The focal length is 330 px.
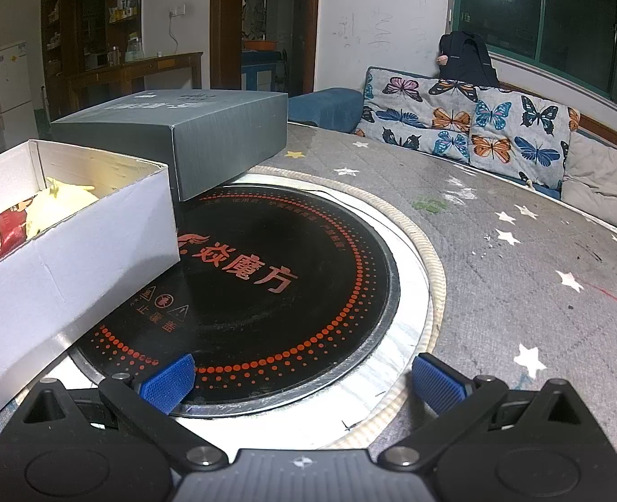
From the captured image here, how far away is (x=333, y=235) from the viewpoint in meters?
0.260

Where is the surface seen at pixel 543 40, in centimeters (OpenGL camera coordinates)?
(176.2, 162.2, -168.3)

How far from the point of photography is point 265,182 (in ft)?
1.098

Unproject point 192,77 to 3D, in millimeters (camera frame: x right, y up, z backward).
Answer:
(-913, 1403, -2324)

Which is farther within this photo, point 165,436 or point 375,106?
point 375,106

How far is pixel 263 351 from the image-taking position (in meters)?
0.166

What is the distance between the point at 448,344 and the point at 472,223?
0.520ft

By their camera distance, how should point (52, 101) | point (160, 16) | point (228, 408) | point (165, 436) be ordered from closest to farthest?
point (165, 436) < point (228, 408) < point (160, 16) < point (52, 101)

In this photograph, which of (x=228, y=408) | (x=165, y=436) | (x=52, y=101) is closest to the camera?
(x=165, y=436)

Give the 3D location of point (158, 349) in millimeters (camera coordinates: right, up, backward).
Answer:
(-79, -51, -160)

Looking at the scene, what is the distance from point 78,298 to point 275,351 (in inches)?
4.28

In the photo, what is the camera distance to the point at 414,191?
33.3 centimetres

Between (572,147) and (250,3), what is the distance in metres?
3.513

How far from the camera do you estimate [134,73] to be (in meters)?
1.758

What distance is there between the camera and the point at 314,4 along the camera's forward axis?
1717 mm

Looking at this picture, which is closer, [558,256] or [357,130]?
[558,256]

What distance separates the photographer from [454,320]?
0.184 m

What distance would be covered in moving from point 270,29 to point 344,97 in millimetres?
2932

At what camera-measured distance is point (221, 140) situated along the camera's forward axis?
30.1cm

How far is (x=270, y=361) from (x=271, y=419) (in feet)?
0.108

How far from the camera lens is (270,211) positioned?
0.286 metres

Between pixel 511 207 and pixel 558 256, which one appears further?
pixel 511 207

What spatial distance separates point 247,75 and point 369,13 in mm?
1522
